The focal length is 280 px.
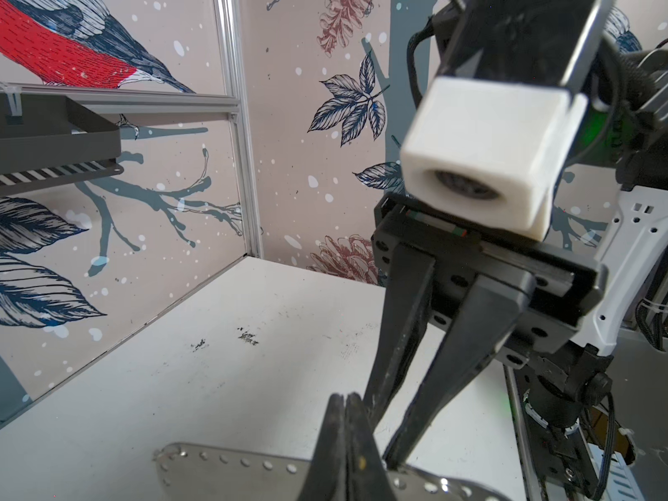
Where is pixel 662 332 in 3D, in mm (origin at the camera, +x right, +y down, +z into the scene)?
(678, 157, 562)

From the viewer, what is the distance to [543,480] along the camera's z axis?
36.1cm

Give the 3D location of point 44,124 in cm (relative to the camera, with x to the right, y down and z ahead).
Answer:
(-41.4, -17.0, 41.4)

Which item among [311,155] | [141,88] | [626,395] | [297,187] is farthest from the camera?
[297,187]

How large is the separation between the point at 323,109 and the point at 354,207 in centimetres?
24.0

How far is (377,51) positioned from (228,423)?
70.4 cm

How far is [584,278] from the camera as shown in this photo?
0.363 feet

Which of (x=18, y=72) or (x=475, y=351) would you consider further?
(x=18, y=72)

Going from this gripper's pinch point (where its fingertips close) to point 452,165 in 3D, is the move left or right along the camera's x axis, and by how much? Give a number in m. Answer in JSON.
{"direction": "right", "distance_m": 0.024}

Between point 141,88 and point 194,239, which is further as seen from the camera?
point 194,239

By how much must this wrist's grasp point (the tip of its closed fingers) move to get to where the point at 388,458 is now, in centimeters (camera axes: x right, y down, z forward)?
(1.9, 2.5, 1.3)

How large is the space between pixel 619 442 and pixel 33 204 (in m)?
0.954

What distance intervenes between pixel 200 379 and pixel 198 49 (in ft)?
2.211

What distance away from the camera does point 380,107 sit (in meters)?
0.632

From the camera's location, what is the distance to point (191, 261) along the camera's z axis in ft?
2.474

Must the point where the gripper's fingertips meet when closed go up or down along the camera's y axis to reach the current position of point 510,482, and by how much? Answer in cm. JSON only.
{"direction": "down", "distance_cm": 23.1}

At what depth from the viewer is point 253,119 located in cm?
77.8

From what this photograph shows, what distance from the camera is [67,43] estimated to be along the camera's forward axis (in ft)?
1.501

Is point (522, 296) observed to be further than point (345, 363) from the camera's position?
No

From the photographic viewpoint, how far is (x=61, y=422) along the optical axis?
438 mm

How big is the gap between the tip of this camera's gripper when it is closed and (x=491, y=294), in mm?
71

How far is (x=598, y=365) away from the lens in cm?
34.6

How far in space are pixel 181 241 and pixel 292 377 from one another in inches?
17.23

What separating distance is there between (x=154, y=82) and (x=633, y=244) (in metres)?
0.836

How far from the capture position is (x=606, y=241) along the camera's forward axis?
0.347 meters

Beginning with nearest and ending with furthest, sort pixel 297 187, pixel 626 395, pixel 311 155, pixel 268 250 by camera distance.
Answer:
pixel 626 395 < pixel 311 155 < pixel 297 187 < pixel 268 250

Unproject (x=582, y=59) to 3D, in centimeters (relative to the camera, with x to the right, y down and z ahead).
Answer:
(4.9, -3.6, 5.4)
